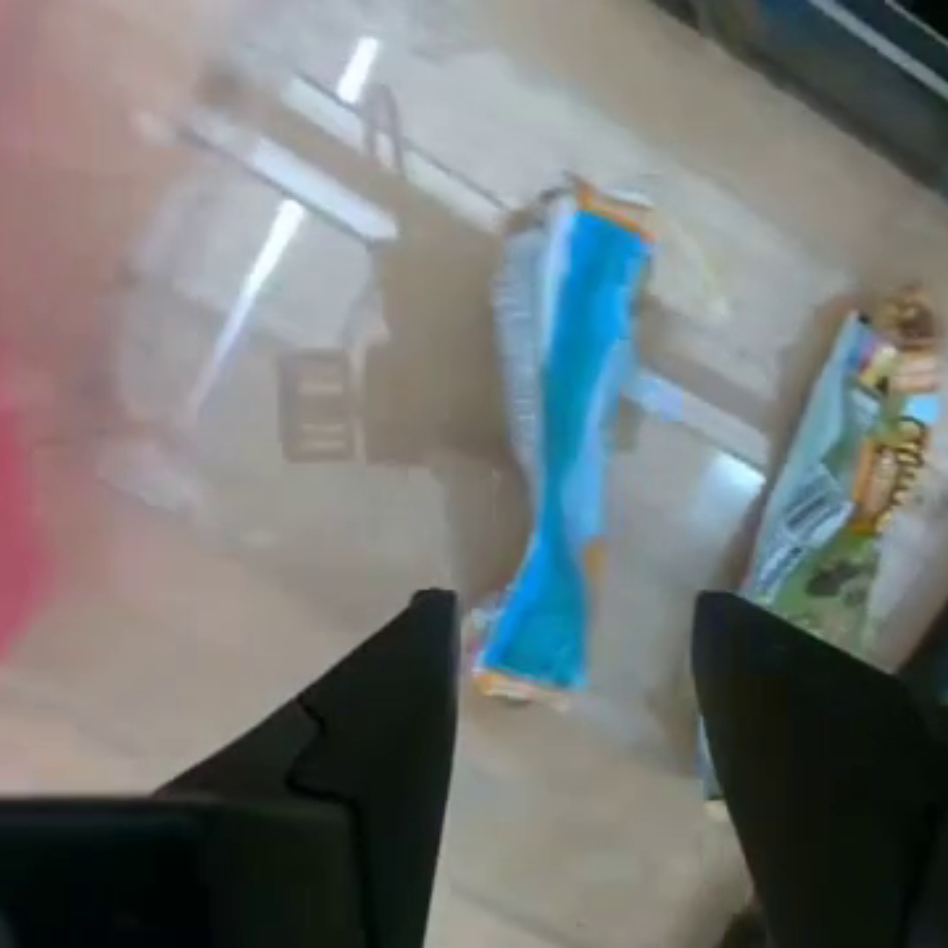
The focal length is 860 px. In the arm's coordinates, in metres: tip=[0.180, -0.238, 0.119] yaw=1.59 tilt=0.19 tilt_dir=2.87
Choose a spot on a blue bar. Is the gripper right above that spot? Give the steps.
Blue bar: at (556, 454)
Where the gripper would land: (511, 468)
Offset right in the image ~ 0.010 m
Offset up in the image ~ 0.007 m
Image right, in the arm's axes = (cos(yaw), sin(yaw)) = (cos(1.59), sin(1.59)) = (-0.019, 1.000)
Image up, in the arm's axes = (-sin(yaw), cos(yaw)) = (-1.000, -0.019)
Move = offset right * image right + offset up * image up = 0.010 * (-0.019, 1.000) + 0.007 * (-1.000, -0.019) = (-0.007, 0.010) m
New position = tip + move = (0.180, -0.238) + (-0.007, 0.010) = (0.173, -0.228) m
Length of the move = sqrt((-0.007)**2 + 0.010**2) = 0.012 m
Lined up (within 0.02 m)? 0.012 < 0.02, so yes
